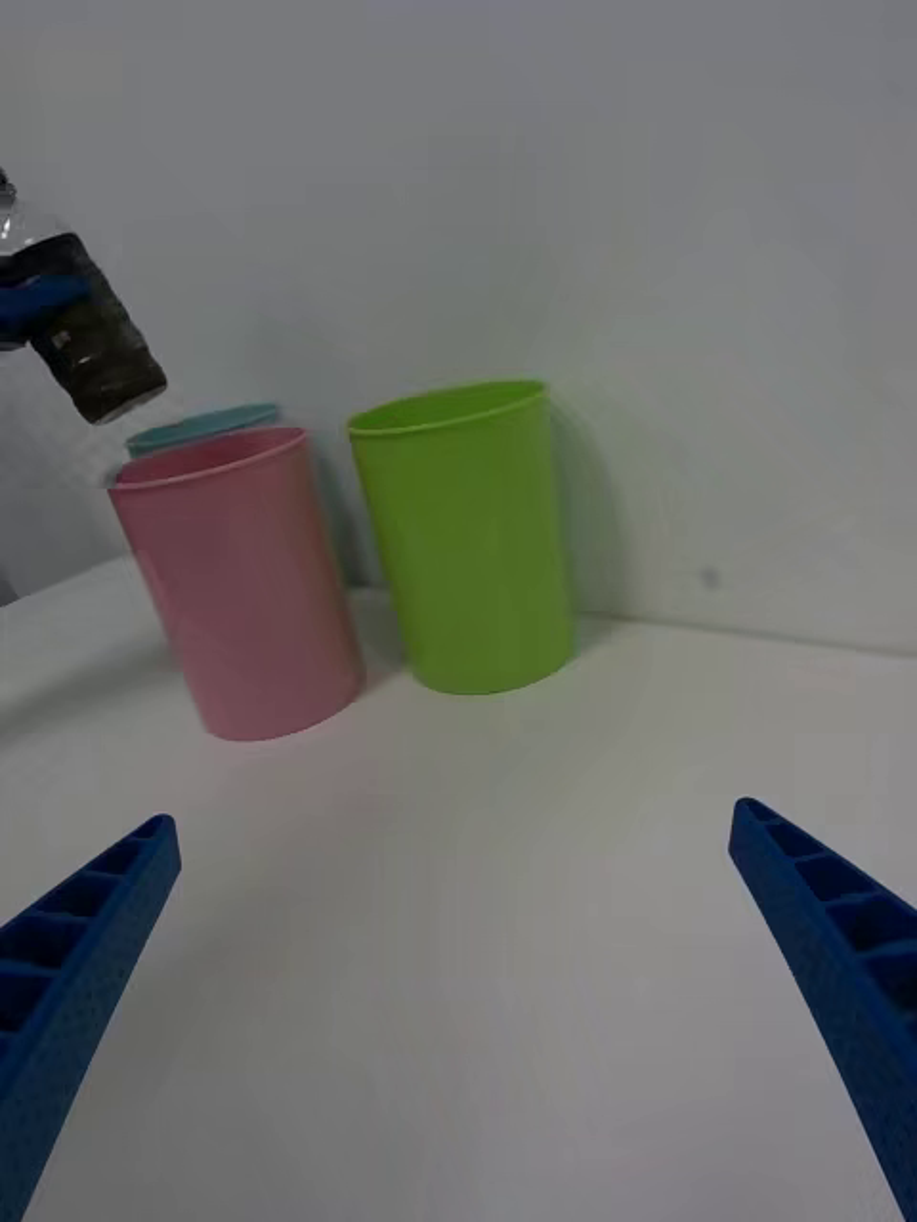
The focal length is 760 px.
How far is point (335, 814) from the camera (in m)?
0.499
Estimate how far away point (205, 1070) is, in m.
0.353
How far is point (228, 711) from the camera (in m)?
0.592
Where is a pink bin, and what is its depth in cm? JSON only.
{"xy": [239, 583], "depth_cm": 54.4}
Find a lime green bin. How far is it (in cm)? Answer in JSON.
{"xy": [469, 535], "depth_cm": 52.9}
